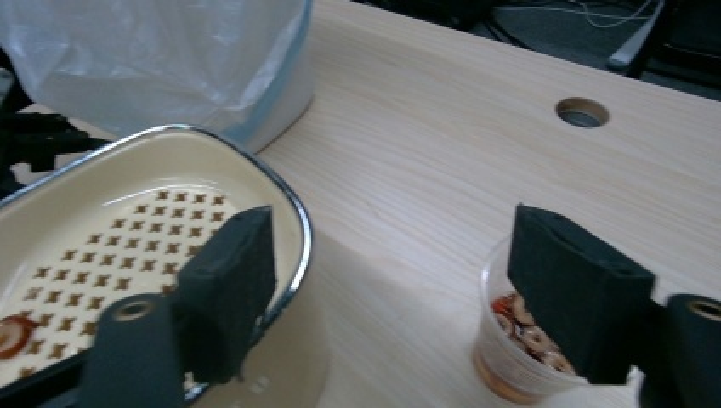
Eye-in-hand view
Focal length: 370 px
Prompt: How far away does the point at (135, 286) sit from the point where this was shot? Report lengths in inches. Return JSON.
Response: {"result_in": 6.5}

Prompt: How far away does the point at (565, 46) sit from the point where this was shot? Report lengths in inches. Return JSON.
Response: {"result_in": 61.5}

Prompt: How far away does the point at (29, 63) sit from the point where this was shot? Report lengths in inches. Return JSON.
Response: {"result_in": 9.1}

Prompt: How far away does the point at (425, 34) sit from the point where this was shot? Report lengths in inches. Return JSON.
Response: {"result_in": 19.3}

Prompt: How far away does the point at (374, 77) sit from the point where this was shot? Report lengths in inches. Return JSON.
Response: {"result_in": 17.2}

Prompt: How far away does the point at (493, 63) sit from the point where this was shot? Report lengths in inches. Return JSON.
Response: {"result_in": 17.1}

